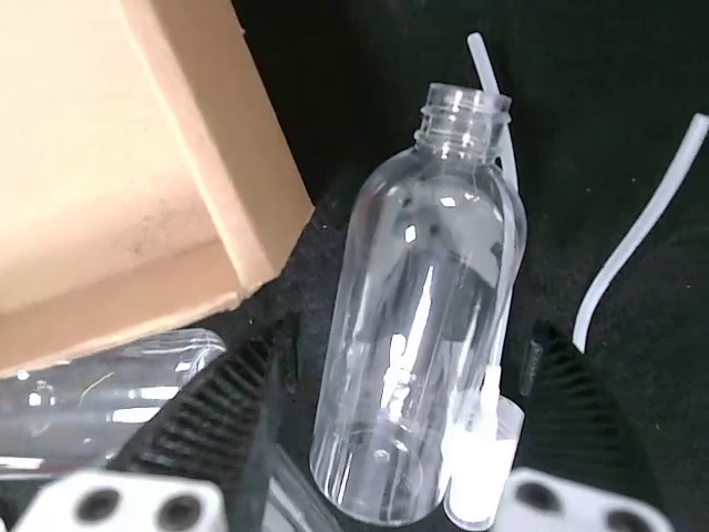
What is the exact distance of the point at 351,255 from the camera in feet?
0.407

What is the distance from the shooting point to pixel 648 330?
0.147m

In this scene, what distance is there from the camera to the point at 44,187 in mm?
152

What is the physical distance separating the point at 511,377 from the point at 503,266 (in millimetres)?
55

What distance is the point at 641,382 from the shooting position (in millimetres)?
153

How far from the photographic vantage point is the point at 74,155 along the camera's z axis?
0.147m

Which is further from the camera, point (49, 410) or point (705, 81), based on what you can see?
point (49, 410)

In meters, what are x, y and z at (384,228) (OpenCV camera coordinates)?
(0.008, -0.007, 0.114)

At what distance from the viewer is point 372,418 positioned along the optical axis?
0.418ft

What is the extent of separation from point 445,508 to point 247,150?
0.133 metres

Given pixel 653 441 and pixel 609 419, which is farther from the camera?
pixel 653 441

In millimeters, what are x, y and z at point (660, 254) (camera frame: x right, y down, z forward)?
(86, -2, 138)

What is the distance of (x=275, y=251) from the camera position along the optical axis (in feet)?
0.329

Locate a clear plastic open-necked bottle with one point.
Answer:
(432, 255)

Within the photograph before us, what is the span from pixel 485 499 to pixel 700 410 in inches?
2.80

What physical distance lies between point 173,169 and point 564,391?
0.377ft

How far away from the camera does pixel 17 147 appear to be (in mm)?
149

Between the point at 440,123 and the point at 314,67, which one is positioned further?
the point at 314,67
